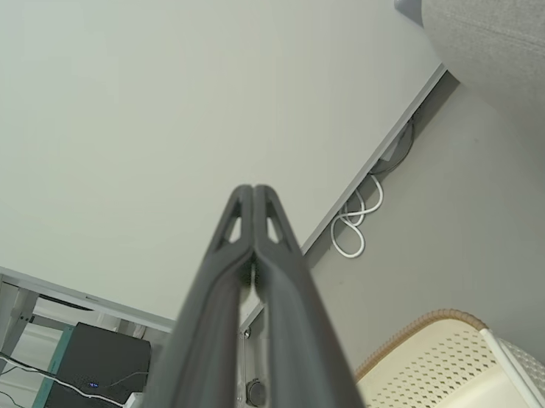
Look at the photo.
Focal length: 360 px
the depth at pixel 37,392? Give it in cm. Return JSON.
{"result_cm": 167.3}

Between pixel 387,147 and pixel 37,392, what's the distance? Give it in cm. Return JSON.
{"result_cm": 190.4}

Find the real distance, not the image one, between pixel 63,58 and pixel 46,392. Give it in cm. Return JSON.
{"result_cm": 170.1}

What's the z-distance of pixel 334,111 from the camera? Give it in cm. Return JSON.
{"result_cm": 74.5}

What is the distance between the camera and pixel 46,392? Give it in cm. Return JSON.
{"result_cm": 166.9}

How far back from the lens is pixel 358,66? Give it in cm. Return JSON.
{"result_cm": 69.9}

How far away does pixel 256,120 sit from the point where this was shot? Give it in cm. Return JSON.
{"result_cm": 73.4}

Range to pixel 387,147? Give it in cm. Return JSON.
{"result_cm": 80.6}

